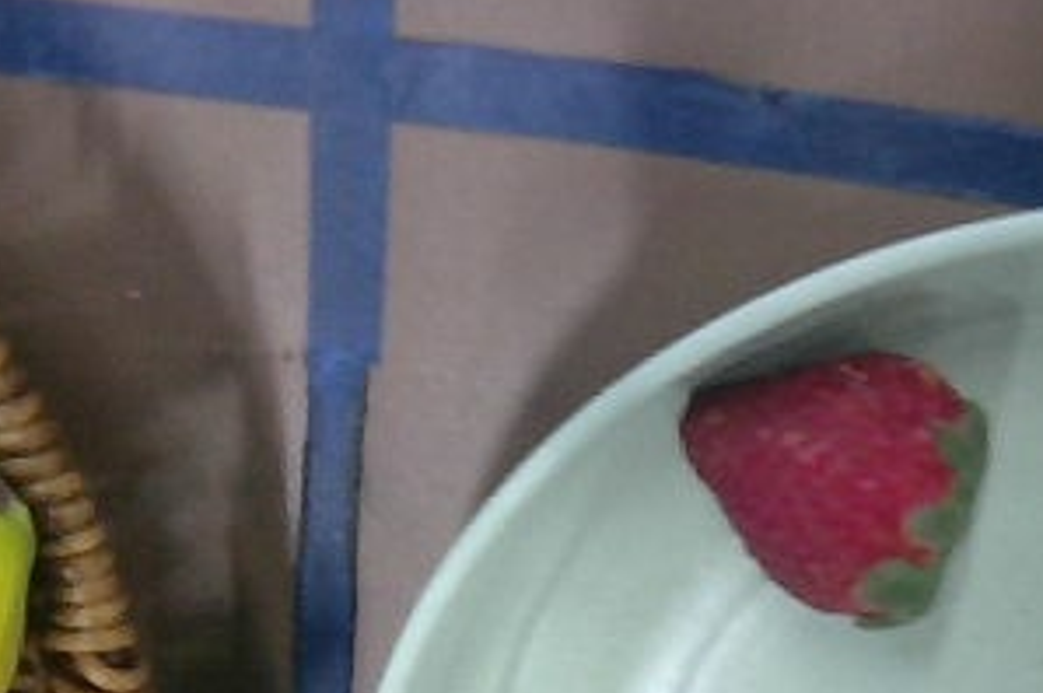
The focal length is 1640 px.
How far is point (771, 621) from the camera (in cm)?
21.4
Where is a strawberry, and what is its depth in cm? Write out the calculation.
Location: (845, 463)
Endpoints: (684, 423), (967, 517)
Apparent size = √((967 - 684)² + (517 - 423)²) = 298 px
Actual size ≈ 3.4 cm
Depth = focal length · actual size / apparent size = 1640 · 3.4 / 298 = 18.7 cm
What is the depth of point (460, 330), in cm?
20.9
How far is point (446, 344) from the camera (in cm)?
21.0
